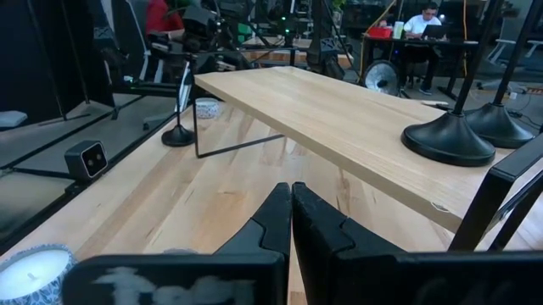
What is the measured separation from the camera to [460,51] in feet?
10.774

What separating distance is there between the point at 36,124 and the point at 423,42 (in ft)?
13.523

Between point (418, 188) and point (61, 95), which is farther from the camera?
point (61, 95)

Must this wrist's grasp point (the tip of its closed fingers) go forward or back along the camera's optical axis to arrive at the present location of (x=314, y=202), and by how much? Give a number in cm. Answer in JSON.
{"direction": "back", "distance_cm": 2.2}

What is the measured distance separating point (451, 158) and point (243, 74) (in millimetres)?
329

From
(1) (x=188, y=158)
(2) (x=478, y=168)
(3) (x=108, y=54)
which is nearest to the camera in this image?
(2) (x=478, y=168)

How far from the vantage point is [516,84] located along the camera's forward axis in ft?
12.177

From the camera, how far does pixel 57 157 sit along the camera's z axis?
2.056 metres

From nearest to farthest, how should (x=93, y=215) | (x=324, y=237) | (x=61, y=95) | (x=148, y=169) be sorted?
(x=324, y=237) → (x=93, y=215) → (x=148, y=169) → (x=61, y=95)

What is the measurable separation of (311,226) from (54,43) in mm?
3386

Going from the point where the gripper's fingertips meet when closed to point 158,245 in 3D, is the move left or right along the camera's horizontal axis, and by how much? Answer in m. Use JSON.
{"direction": "left", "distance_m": 0.137}

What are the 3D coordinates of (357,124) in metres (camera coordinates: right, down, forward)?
(0.086, -0.027, 0.275)

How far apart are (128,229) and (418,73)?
4.039 m

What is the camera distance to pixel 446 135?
0.710ft

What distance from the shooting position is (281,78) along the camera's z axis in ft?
1.430

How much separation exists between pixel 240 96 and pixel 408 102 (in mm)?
210

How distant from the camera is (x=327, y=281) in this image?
6.7 centimetres

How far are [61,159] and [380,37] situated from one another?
345.7 cm

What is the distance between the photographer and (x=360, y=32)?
380.7 centimetres

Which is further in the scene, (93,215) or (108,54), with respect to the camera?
(108,54)

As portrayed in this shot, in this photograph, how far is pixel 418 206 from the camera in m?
0.172

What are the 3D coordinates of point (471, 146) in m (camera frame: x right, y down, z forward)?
(0.154, -0.004, 0.210)

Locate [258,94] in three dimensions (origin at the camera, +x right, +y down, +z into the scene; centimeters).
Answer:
(-1.5, -7.3, 35.2)

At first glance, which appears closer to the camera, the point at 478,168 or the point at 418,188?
the point at 418,188

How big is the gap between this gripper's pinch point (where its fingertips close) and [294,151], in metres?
0.428

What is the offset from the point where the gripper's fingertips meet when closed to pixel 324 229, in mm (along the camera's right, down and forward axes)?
(3, 1, -39)

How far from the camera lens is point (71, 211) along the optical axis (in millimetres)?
351
